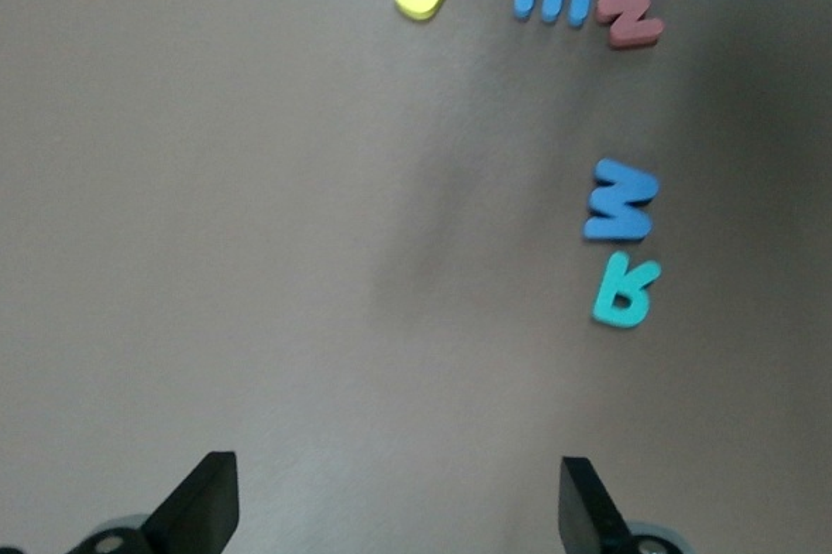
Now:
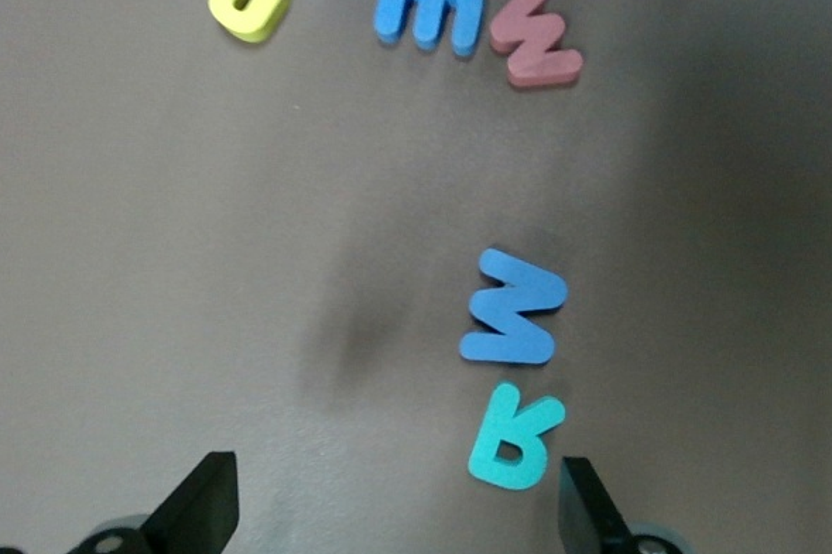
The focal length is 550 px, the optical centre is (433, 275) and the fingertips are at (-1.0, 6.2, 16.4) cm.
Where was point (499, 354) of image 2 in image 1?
[612, 232]
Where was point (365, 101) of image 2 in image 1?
[506, 60]
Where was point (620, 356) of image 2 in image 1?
[698, 231]
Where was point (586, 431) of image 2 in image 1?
[675, 284]
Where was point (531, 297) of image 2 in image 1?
[634, 191]
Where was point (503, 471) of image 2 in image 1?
[618, 314]
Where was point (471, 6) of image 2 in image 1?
out of view
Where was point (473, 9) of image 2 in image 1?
out of view
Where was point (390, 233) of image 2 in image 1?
[528, 153]
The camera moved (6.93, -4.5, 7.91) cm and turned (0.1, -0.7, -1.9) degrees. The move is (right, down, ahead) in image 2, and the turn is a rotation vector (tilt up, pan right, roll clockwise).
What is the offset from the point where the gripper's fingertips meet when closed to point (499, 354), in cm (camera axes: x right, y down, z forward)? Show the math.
In image 1: (612, 232)
Lens distortion: small
Without the rotation = (612, 232) rotated by (-0.1, 0.7, 1.9) degrees = (621, 239)
Shift in x = 621 - 499 = 122 px
Pixels from centre = 621 - 433 = 188 px
Depth = (focal length * move right - pixels from centre * move ahead) / shift = (550 * 6.93 - 188 * 7.91) / 122 = (3811.5 - 1487.08) / 122 = 2324.42 / 122 = 19.1 cm
Right of the camera = (x - centre x) * depth / focal length = (499 - 433) * 19.1 / 550 = 2.3 cm
Down from the camera = (y - centre y) * depth / focal length = (354 - 275) * 19.1 / 550 = 2.7 cm
Offset = (right, down, depth) - fingertips = (2.3, 2.7, 19.1) - (-1.0, 6.2, 16.4) = (3.3, -3.5, 2.7) cm
Between the fingers? no
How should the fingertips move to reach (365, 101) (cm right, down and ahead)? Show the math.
In image 1: (506, 60)
Lens distortion: small
Without the rotation = (506, 60) rotated by (-0.1, 0.7, 1.9) degrees = (520, 63)
Shift in x = 520 - 365 = 155 px
Pixels from centre = 520 - 433 = 87 px
Depth = (focal length * move right - pixels from centre * move ahead) / shift = (550 * 6.93 - 87 * 7.91) / 155 = (3811.5 - 688.17) / 155 = 3123.33 / 155 = 20.2 cm
Right of the camera = (x - centre x) * depth / focal length = (365 - 433) * 20.2 / 550 = -2.5 cm
Down from the camera = (y - centre y) * depth / focal length = (101 - 275) * 20.2 / 550 = -6.4 cm
Offset = (right, down, depth) - fingertips = (-2.5, -6.4, 20.2) - (-1.0, 6.2, 16.4) = (-1.5, -12.6, 3.8) cm
Between the fingers? no
